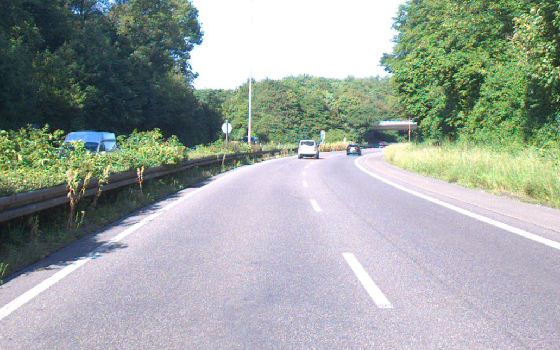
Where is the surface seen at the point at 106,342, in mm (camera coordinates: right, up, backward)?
(-1346, -1229, -6870)

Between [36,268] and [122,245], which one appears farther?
[122,245]

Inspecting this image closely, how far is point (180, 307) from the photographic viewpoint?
833 cm

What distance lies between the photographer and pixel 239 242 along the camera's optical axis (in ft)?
45.7

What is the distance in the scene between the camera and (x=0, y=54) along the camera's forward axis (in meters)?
59.8

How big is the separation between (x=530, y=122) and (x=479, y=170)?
28.1ft

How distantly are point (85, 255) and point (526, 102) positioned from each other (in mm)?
35646

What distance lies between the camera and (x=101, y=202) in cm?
1947

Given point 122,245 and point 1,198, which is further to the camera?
point 122,245

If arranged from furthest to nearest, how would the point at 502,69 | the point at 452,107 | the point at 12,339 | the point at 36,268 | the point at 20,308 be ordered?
the point at 452,107 > the point at 502,69 > the point at 36,268 > the point at 20,308 > the point at 12,339

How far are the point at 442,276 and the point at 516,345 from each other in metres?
3.65

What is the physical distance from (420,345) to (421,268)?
14.2ft

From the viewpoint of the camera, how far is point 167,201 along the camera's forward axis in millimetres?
22640

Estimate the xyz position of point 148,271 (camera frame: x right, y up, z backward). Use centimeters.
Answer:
(-157, -109, -1056)

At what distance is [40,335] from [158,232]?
26.4ft

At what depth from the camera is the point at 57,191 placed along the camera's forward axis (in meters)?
14.0

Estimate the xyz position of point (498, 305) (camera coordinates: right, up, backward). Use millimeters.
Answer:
(2166, -1233, -8716)

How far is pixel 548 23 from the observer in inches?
1332

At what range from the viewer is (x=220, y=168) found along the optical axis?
45.4 m

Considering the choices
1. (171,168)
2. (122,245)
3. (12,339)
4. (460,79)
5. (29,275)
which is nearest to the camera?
(12,339)

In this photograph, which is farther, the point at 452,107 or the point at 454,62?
the point at 452,107

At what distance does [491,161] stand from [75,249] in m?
25.6

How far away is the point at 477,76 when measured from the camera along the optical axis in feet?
182
